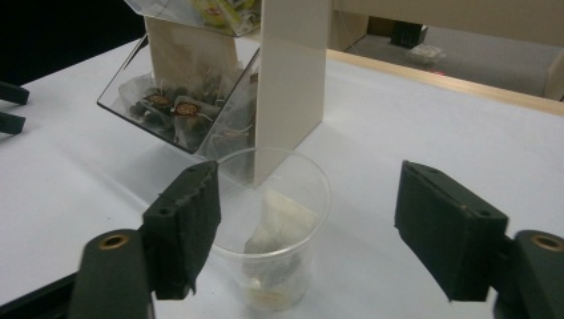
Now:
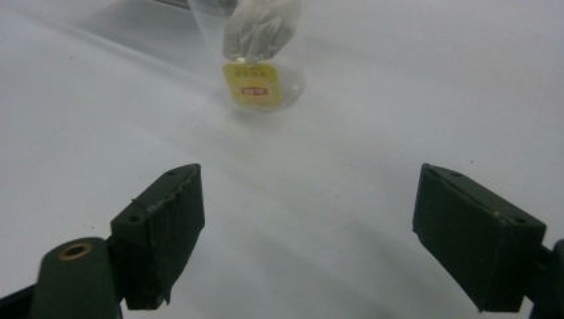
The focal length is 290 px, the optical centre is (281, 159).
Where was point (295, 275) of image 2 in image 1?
out of view
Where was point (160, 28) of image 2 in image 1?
hidden
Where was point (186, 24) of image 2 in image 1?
hidden
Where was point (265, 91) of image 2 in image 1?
[275, 300]
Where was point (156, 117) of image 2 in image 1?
[179, 304]
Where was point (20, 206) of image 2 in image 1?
out of view
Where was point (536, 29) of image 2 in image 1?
[513, 224]
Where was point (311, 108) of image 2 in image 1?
[315, 307]
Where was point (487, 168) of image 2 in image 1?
out of view
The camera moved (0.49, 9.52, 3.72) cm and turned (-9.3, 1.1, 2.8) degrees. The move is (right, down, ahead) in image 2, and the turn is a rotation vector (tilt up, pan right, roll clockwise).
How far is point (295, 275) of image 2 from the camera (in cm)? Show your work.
Same point in image 1: out of view, so can't triangulate
Depth ≈ 11.5 cm
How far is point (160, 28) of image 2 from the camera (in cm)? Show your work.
Same point in image 1: hidden, so can't triangulate
Depth ≈ 23.5 cm
